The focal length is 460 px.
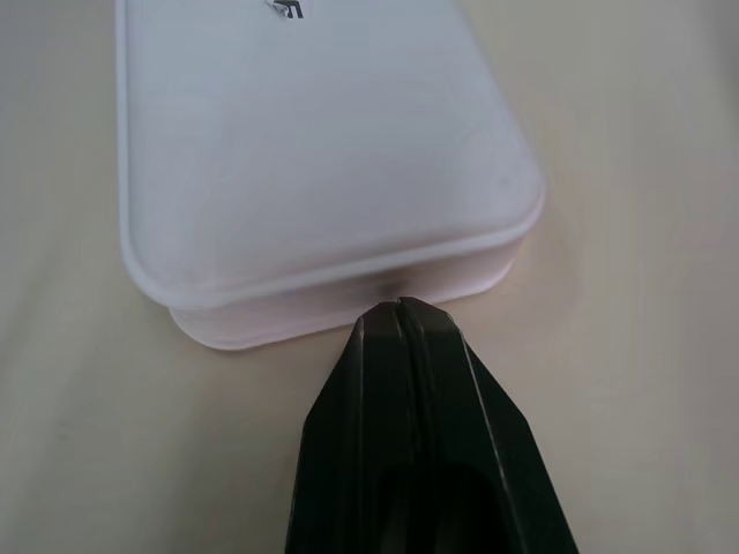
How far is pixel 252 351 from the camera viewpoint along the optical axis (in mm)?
104

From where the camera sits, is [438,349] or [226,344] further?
[226,344]

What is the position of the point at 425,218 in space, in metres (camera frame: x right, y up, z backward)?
(0.012, 0.011, -0.087)

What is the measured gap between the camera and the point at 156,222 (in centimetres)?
8.9

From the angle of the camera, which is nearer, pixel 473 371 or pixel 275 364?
pixel 473 371

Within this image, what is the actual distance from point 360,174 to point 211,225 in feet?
0.101

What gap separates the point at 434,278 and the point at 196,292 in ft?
0.157

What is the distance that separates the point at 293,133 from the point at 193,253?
0.109 ft

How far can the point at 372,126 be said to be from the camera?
98 millimetres

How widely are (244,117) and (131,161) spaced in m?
0.026

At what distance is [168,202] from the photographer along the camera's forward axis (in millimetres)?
90

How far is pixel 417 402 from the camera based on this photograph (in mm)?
62

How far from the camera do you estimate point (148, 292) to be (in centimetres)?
8.4

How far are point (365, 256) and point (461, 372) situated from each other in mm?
29

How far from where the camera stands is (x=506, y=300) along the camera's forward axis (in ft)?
0.359

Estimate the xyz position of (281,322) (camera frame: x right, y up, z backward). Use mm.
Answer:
(-17, -10, -97)

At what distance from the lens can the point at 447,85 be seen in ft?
0.340

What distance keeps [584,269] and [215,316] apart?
3.44 inches

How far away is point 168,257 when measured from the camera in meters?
0.085

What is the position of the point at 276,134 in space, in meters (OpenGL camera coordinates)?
(-0.018, 0.030, -0.097)
